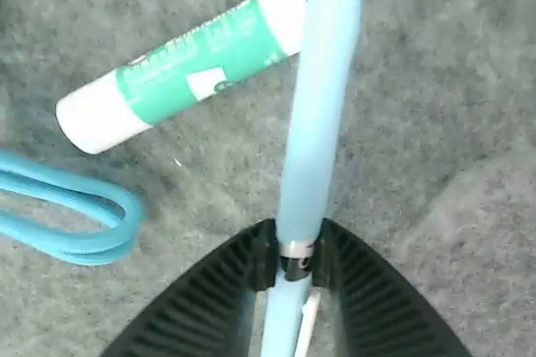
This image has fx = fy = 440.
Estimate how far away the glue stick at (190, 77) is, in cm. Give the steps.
Physical span ≈ 2.0 cm
Edges: (171, 41), (202, 100)
Span in pixels = √((202 − 171)² + (100 − 41)²) = 67 px
Distance = focal length × physical span / span in pixels = 440 × 2.0 / 67 = 13.1 cm
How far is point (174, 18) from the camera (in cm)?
14.3
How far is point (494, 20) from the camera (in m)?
0.14
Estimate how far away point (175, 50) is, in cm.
13.3
